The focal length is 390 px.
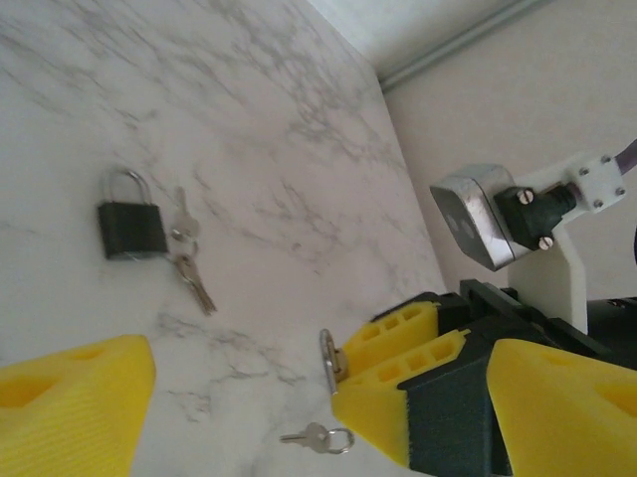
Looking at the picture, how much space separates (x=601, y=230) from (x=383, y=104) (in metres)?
0.419

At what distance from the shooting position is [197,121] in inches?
11.01

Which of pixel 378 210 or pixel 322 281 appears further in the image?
pixel 378 210

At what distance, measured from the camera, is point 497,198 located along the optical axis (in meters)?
0.152

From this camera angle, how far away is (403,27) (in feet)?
2.233

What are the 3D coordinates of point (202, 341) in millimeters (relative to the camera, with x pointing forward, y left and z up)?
(221, 65, -59)

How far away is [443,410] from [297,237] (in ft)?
0.693

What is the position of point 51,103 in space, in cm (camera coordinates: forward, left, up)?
(19.3, 13.3, 6.7)

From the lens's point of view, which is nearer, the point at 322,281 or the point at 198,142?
the point at 198,142

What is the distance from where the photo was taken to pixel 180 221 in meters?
0.236

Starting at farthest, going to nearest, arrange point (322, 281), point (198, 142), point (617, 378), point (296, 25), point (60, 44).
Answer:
point (296, 25), point (322, 281), point (198, 142), point (60, 44), point (617, 378)

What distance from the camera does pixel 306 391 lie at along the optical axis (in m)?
0.279

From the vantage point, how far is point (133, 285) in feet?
0.647

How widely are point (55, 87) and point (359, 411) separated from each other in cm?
21.6

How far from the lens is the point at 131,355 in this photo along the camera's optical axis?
8.4cm

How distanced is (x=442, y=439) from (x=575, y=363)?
0.297 feet

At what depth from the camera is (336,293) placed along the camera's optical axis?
36.0cm

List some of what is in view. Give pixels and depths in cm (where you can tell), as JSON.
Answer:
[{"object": "black padlock", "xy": [132, 229], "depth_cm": 19.3}, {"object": "loose key", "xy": [317, 437]}]
